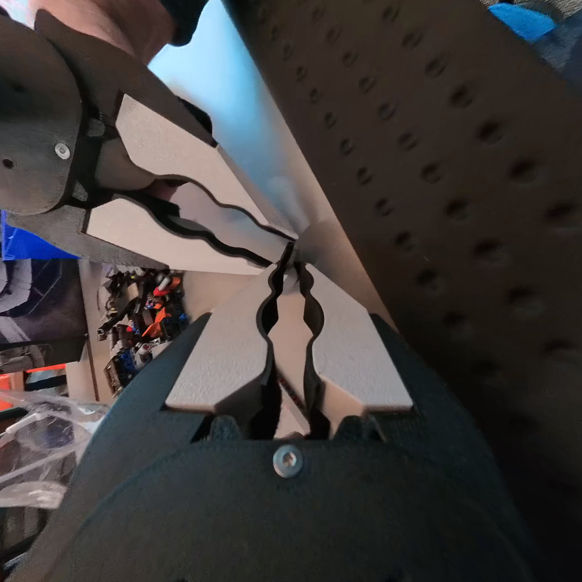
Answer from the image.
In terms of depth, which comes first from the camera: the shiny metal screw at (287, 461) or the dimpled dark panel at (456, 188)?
The shiny metal screw
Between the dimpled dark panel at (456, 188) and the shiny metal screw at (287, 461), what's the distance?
About 12.3 cm
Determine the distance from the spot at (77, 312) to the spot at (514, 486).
About 60.8 cm
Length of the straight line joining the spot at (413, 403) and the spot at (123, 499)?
About 6.6 cm
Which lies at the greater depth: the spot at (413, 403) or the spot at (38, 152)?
The spot at (38, 152)
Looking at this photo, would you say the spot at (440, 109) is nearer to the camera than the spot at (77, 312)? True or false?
True
